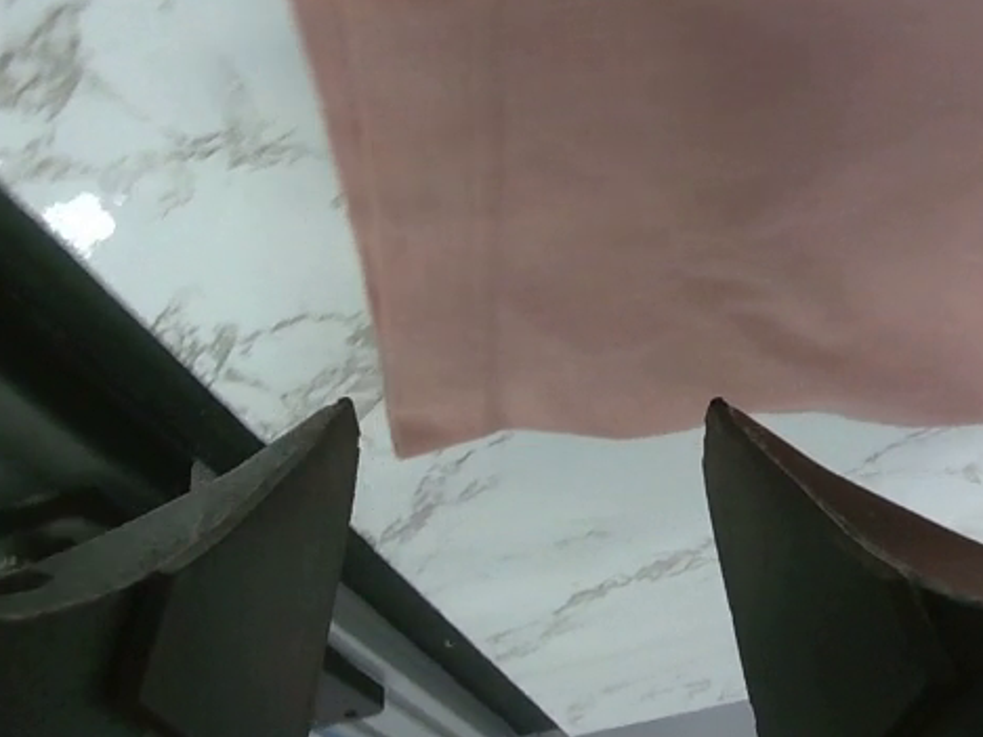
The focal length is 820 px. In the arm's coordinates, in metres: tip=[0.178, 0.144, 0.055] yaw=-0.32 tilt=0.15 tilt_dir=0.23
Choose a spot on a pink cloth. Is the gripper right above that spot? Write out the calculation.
Pink cloth: pixel (774, 108)
Going straight down, the gripper lands at: (500, 257)
Gap right in the image ≈ 0.055 m
Gap up in the image ≈ 0.034 m
Image right, in the arm's axes = (cos(yaw), sin(yaw)) = (cos(-0.32), sin(-0.32)) = (0.949, -0.315)
Image up, in the arm's axes = (-sin(yaw), cos(yaw)) = (0.315, 0.949)
Move = gap right × image right + gap up × image up = 0.055 × (0.949, -0.315) + 0.034 × (0.315, 0.949) = (0.063, 0.015) m
Goal = tip + move = (0.178, 0.144) + (0.063, 0.015) = (0.241, 0.159) m
Length of the move = √(0.063² + 0.015²) = 0.065 m
Lined up (within 0.02 m)? 0.065 ≥ 0.02, so no
